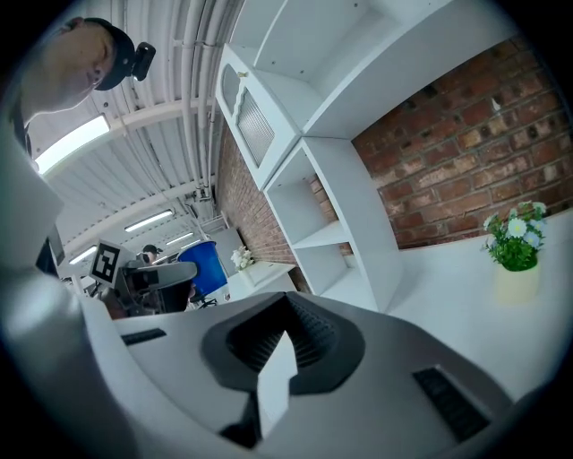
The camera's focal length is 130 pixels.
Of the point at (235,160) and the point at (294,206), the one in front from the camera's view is the point at (294,206).
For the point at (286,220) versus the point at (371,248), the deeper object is the point at (286,220).
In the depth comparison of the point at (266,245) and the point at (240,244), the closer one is the point at (266,245).
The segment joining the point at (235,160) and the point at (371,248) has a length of 161.2 centimetres.
